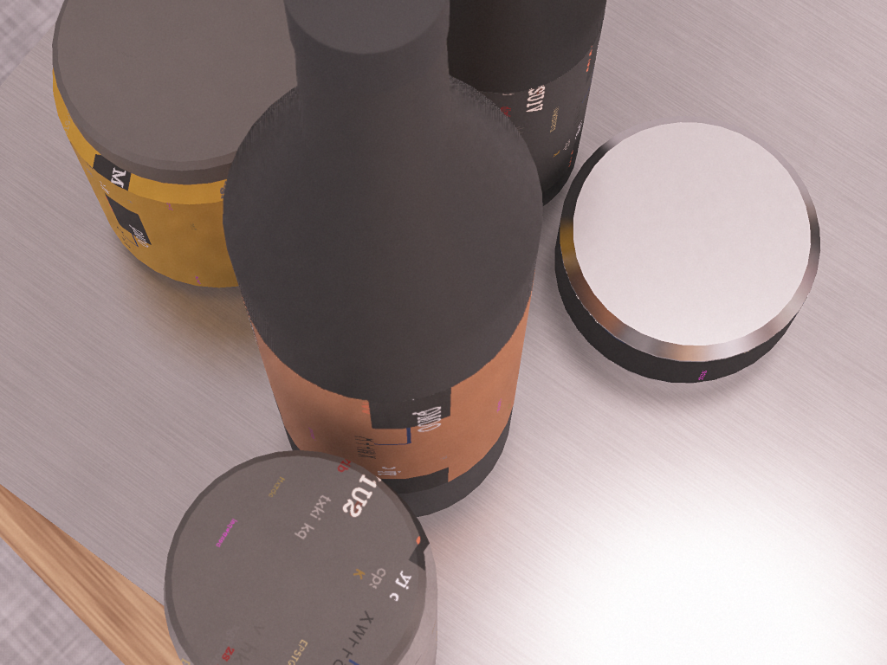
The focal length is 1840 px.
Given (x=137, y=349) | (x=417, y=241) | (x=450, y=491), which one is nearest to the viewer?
(x=417, y=241)

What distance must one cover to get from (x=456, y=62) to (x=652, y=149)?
108mm

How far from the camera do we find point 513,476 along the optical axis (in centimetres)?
60.6

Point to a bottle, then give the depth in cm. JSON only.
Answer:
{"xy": [386, 249], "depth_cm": 39.5}

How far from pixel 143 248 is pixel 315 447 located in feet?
0.351

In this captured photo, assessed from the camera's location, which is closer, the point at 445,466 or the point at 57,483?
the point at 445,466

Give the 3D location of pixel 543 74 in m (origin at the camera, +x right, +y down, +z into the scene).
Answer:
(0.028, -0.074, 0.523)

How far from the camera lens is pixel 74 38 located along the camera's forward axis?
537 millimetres

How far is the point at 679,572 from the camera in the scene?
597 mm

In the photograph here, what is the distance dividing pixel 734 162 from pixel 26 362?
9.64 inches

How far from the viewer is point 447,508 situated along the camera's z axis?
603mm

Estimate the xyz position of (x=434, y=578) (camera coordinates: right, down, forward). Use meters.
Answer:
(-0.002, 0.064, 0.476)

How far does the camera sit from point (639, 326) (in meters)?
0.585

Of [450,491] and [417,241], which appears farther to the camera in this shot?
[450,491]

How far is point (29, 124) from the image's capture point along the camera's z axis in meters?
0.642

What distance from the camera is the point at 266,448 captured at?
60.9 centimetres

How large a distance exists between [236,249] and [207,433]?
19.3cm

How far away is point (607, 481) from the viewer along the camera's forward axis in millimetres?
606
